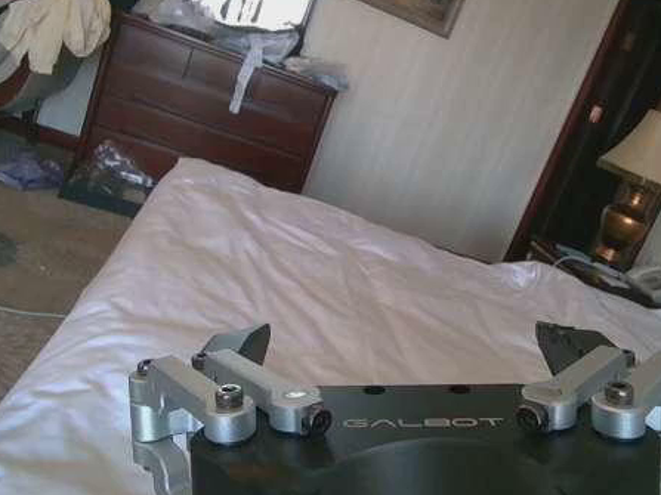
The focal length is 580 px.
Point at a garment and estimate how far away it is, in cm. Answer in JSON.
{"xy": [67, 15], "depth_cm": 253.6}
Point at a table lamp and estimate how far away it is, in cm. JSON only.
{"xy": [652, 157], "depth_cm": 252.9}
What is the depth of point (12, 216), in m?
2.356
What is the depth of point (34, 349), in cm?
162.2
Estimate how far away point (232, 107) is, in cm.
301.4
